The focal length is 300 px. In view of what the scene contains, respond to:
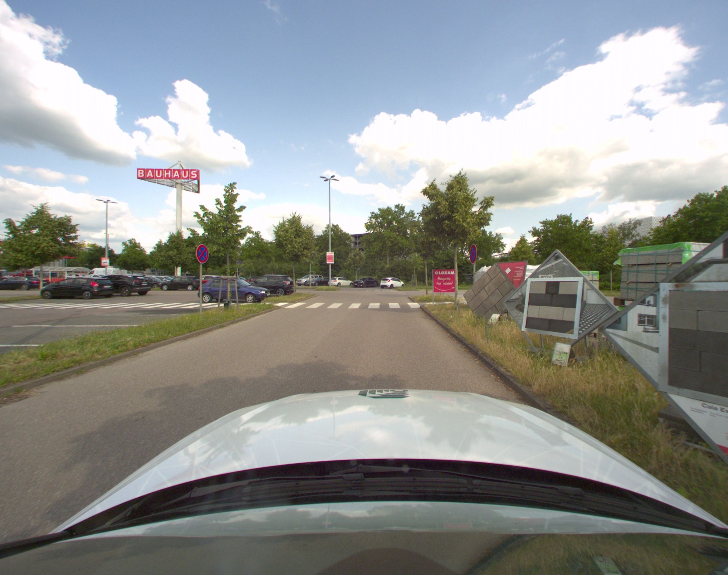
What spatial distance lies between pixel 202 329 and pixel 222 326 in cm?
85

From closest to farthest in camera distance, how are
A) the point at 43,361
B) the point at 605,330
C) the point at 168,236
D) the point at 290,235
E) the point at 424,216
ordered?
the point at 605,330 → the point at 43,361 → the point at 424,216 → the point at 290,235 → the point at 168,236

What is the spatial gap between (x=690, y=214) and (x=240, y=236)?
156 feet

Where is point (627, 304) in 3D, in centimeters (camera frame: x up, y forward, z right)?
(-16, 275, 249)

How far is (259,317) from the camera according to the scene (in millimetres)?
11290

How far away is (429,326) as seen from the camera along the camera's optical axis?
29.0 ft

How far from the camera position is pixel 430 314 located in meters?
11.1

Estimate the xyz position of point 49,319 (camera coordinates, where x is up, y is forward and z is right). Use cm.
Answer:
(-107, 1123, -1097)

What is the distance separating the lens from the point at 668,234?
3436cm

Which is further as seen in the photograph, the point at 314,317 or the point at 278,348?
the point at 314,317

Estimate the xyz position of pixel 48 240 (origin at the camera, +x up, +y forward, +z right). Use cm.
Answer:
(303, 2037, -2017)

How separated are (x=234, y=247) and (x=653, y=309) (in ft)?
41.1

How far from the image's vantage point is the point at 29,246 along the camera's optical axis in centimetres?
2114

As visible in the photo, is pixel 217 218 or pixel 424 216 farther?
pixel 424 216

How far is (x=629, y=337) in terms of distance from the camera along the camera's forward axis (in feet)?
8.93

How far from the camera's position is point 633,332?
106 inches

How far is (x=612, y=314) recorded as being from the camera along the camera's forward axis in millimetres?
2827

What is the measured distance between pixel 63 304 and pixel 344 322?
17.5 meters

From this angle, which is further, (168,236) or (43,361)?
(168,236)

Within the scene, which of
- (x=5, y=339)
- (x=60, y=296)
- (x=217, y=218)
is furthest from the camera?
(x=60, y=296)

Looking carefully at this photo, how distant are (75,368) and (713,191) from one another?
2075 inches

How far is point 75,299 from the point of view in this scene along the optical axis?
2071cm

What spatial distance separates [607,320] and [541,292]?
2.06 meters
